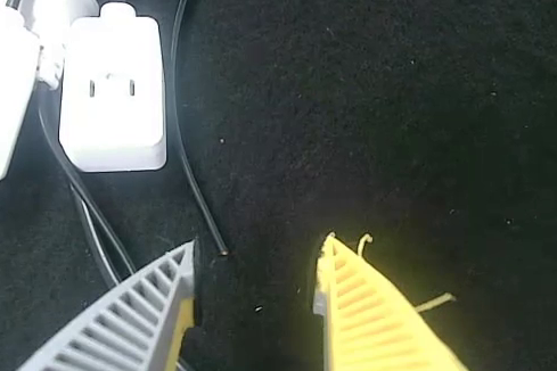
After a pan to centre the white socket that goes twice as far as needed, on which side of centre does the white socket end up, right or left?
right
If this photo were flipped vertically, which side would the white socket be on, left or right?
left
